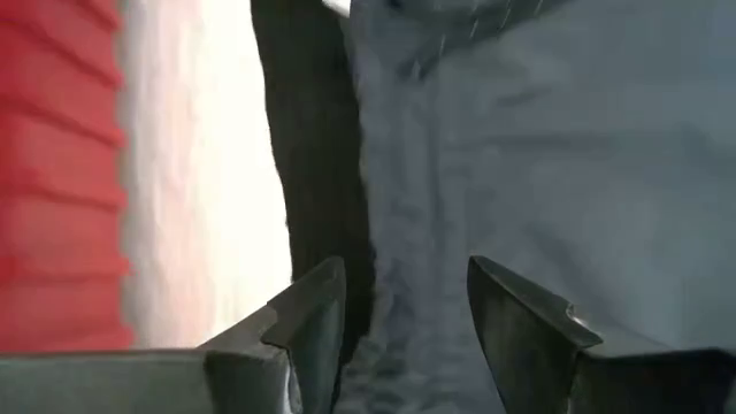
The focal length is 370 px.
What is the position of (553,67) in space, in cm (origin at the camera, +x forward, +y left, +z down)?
(18.4, -9.1, -7.2)

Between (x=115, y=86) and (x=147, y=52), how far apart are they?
0.027 meters

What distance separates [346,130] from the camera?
19.7 centimetres

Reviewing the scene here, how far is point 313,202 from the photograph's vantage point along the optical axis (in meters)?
0.192

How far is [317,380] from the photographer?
77 millimetres

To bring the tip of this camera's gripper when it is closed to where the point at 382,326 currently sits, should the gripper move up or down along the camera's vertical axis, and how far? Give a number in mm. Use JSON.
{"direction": "down", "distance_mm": 36}

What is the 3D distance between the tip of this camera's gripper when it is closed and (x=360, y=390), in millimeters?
91

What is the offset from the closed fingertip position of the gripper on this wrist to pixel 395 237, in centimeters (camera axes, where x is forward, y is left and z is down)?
(7.5, -0.2, -0.6)

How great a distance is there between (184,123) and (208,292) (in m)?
0.095

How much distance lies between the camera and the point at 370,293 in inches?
7.15

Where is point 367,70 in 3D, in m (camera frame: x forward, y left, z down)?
(0.197, 0.002, -0.074)

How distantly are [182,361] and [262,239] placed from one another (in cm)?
16.1

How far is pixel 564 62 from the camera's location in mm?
183

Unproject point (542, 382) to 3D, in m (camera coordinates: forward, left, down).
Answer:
(0.068, -0.032, 0.032)

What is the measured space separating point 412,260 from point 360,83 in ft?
0.316

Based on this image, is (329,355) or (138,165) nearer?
(329,355)

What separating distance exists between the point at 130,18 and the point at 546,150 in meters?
0.252

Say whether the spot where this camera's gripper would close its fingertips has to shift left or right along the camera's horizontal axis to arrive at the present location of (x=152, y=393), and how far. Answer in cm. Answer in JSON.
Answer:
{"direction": "left", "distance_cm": 3.2}

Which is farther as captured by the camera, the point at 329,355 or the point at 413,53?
the point at 413,53

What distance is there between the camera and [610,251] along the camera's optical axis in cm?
16.8

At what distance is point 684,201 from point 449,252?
0.106 metres

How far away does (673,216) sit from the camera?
0.539 feet

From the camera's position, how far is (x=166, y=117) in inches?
8.24

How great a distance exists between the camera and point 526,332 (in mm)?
73
